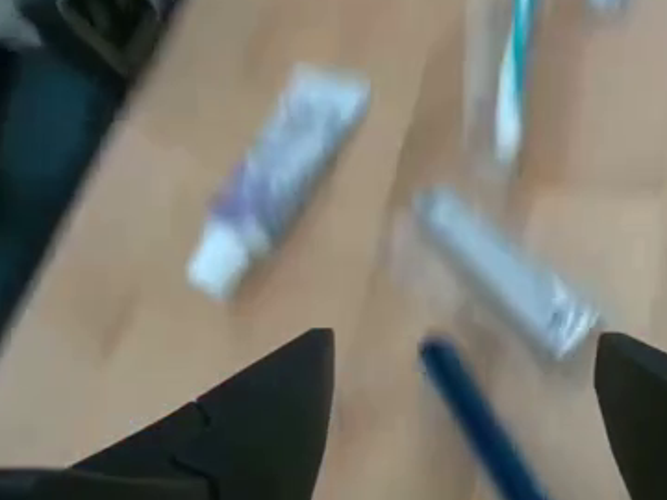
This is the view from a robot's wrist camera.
Query: Wider than 1 centimeter? I mean the white tube at (278, 173). Yes or no?
Result: Yes.
Query: Please report the distance between the lens and the silvery tube at (510, 275).
Result: 17.7 centimeters.
Query: What's the distance from my viewpoint to the white tube at (278, 173)?
Result: 21.2 centimeters.
Query: What depth would a depth sensor at the camera report for the blue stick?
Result: 15.9 centimeters.
